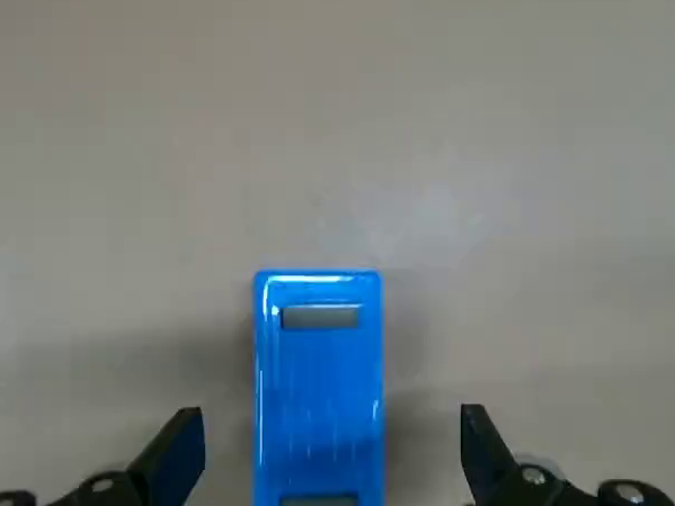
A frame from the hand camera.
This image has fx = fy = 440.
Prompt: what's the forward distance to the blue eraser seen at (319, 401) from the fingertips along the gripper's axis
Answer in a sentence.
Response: In the gripper's forward direction, the gap from the tips to the blue eraser seen at (319, 401) measures 0.012 m.

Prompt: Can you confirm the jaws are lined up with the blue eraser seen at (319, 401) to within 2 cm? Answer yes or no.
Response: Yes

